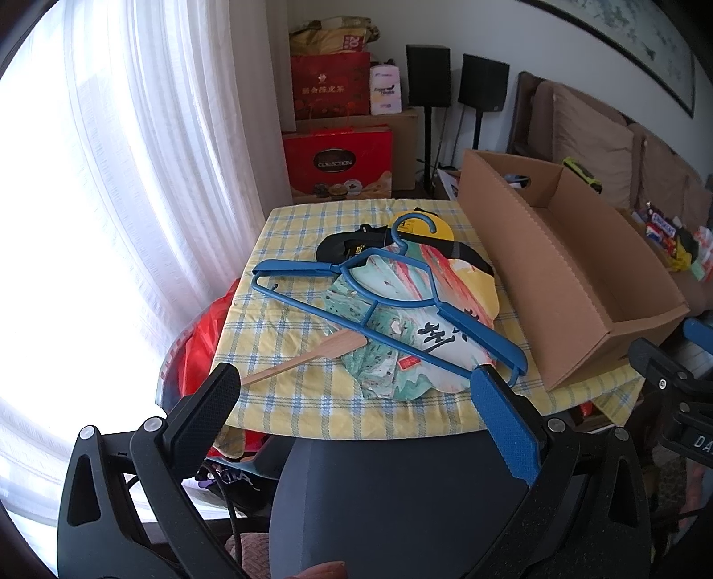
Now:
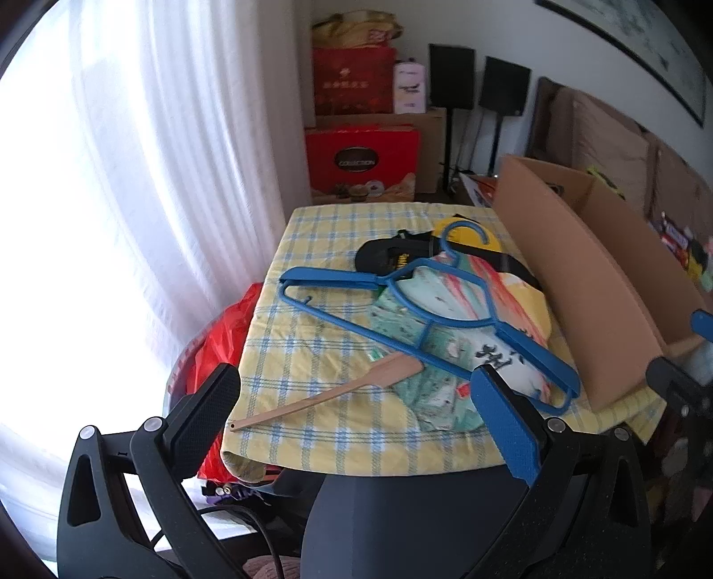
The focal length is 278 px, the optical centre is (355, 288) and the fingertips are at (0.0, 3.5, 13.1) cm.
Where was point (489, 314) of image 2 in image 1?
[432, 295]
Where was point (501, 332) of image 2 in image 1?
[442, 311]
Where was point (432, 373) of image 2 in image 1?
[375, 347]
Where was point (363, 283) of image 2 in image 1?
[322, 272]
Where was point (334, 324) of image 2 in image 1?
[296, 307]
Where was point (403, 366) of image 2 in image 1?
[349, 340]
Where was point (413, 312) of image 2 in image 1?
[362, 295]
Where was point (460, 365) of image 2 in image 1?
[402, 341]
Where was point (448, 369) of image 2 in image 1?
[391, 344]
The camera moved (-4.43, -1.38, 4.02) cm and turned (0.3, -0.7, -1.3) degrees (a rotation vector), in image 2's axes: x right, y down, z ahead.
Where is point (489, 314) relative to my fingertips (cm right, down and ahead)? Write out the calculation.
In image 1: (432, 295)
Lens distortion: too large to triangulate
Estimated depth ≈ 24.2 cm
Right of the camera ≈ 12.8 cm
Down from the camera ≈ 2.5 cm
Offset = (right, down, depth) − fingertips = (12.8, 2.5, 24.2) − (0.0, 3.5, 13.1) = (12.8, -1.0, 11.1) cm
Is that point where the fingertips would close? no
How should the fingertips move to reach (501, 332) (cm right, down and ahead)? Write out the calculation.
In image 1: (442, 311)
Lens distortion: too large to triangulate
Estimated depth ≈ 22.8 cm
Right of the camera ≈ 13.5 cm
Down from the camera ≈ 4.1 cm
Offset = (right, down, depth) − fingertips = (13.5, 4.1, 22.8) − (0.0, 3.5, 13.1) = (13.5, 0.6, 9.7) cm
Is that point where the fingertips would close? no
